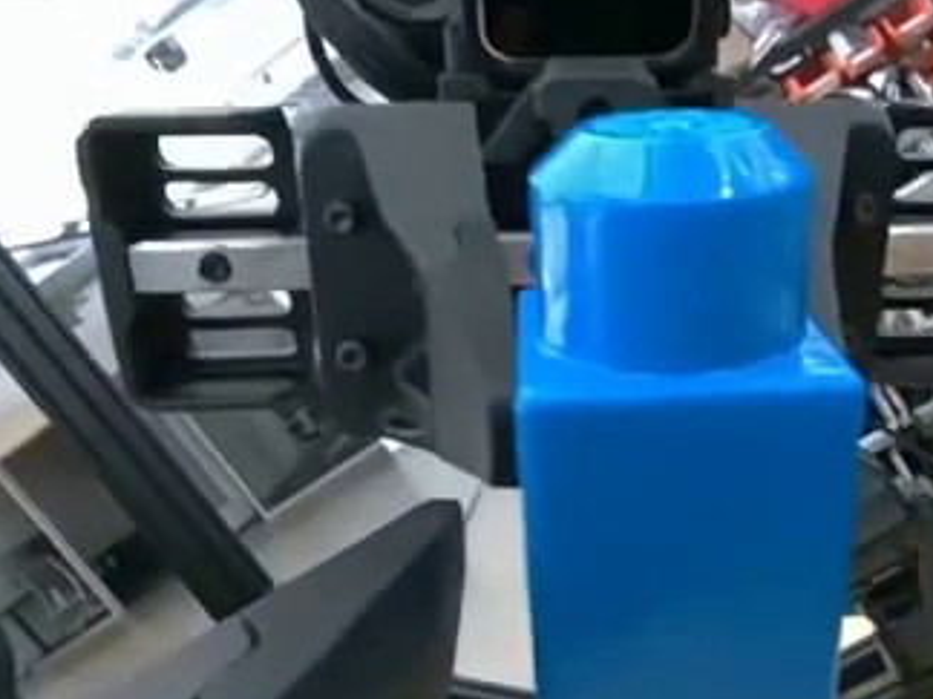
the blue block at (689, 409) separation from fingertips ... 0.030 m.
